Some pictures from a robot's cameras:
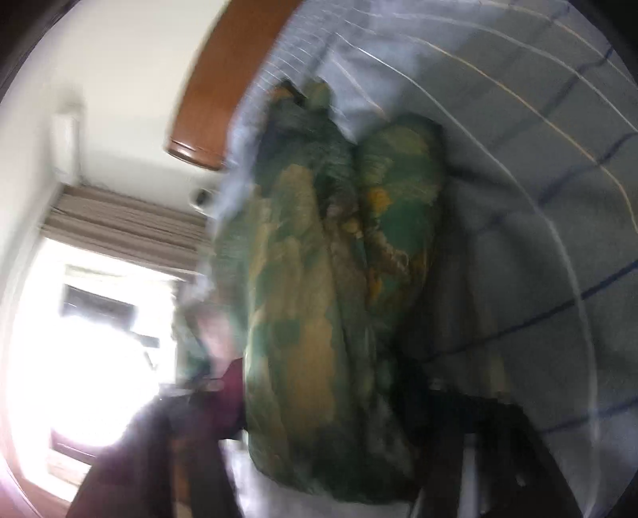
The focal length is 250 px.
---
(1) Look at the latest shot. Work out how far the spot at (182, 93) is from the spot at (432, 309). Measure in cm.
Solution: 192.0
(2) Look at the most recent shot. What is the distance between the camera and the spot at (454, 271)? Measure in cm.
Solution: 11.1
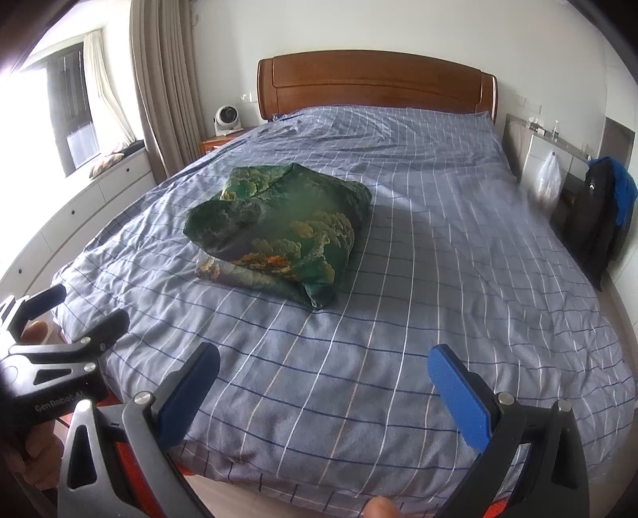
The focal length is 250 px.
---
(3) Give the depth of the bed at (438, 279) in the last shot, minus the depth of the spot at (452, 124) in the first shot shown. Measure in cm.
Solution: 29.2
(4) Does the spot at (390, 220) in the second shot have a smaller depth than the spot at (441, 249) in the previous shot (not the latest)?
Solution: No.
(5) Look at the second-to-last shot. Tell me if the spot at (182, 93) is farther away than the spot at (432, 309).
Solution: Yes.
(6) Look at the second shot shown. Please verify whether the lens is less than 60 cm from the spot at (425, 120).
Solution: No.
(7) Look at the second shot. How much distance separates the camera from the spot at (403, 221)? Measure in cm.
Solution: 56.0
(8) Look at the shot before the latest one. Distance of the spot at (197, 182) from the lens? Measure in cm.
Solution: 199.8
